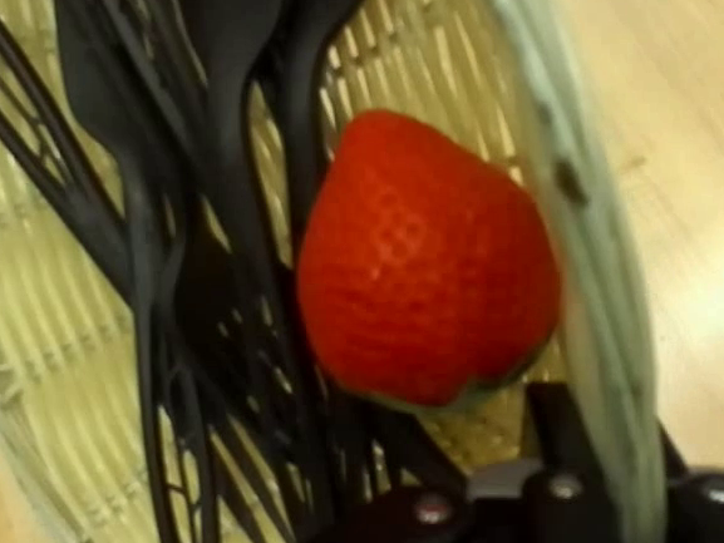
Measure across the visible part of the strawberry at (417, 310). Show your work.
Actual size ≈ 4.6 cm
Edge pixels: (382, 400), (477, 157)
Size in pixels = √((477 − 382)² + (400 − 157)²) = 261 px
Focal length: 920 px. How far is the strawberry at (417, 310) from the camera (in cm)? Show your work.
Distance = focal length × actual size ÷ size in pixels = 920 × 4.6 ÷ 261 = 16.2 cm
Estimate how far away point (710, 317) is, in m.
0.38
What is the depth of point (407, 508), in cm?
11.8
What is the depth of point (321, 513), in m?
0.19
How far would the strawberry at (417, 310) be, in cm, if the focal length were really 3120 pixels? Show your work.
Distance = focal length × actual size ÷ size in pixels = 3120 × 4.6 ÷ 261 = 55.0 cm
